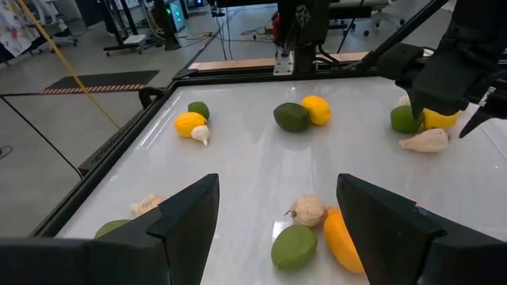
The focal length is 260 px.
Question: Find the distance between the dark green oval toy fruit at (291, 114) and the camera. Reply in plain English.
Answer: Looks like 47.7 cm.

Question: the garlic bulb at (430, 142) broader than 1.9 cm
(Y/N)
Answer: Y

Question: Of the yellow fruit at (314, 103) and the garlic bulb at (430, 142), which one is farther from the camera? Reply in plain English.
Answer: I think the yellow fruit.

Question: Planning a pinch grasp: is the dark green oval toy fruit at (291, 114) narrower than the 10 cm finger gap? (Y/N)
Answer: Y

